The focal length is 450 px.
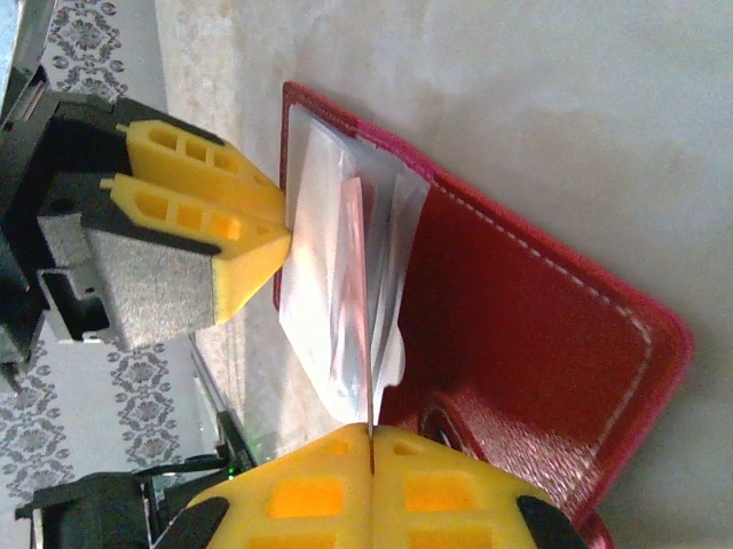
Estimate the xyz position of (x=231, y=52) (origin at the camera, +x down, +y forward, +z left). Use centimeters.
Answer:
(-12.5, 24.5, 7.4)

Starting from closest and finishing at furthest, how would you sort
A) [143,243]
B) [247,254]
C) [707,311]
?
[707,311], [143,243], [247,254]

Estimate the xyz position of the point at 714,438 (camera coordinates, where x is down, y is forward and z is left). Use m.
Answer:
(0.023, 0.064, -0.050)

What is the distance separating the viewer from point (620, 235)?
0.071 meters

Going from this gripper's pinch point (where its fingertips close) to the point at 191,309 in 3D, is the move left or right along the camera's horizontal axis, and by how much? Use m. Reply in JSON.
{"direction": "left", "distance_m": 0.060}

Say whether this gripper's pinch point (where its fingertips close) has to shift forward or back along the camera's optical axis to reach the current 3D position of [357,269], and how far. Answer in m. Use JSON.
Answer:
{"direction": "forward", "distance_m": 0.022}

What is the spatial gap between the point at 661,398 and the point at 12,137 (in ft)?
0.560

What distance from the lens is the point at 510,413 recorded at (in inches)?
3.64

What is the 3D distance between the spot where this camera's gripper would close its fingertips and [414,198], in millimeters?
59

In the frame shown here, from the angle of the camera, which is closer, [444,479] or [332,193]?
[444,479]

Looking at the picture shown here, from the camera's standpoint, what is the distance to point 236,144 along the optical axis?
264 mm

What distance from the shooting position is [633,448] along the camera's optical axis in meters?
0.072

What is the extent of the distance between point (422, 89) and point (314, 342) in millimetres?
92

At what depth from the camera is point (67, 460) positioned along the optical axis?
0.590 metres

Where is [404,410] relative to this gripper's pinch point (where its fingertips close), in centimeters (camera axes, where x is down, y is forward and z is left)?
(0.2, 3.5, -1.0)

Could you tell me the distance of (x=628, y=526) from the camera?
77 millimetres

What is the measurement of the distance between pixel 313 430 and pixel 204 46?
0.257m

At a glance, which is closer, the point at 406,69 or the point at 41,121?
the point at 406,69

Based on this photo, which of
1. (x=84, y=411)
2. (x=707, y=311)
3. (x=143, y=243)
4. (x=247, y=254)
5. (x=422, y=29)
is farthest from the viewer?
(x=84, y=411)

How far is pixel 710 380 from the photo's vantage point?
6.3cm

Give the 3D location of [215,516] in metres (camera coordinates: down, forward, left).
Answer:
(0.031, 0.059, 0.020)

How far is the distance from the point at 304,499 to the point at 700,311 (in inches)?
2.57

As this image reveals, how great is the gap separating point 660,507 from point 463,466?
0.033 m

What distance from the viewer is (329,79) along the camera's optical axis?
15.0 centimetres

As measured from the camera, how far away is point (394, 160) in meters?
0.117

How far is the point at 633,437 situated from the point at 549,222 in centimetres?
3.8
